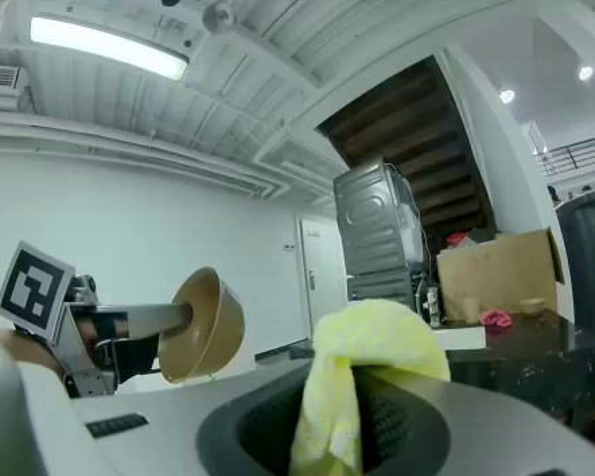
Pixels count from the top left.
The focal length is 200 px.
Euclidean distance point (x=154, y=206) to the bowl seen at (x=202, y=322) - 237 cm
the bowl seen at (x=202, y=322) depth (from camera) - 22 cm
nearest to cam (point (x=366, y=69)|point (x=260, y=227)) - point (x=366, y=69)
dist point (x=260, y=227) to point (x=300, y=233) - 70 cm
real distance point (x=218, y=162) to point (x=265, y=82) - 100 cm
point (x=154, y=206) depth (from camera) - 204 cm
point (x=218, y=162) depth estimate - 224 cm
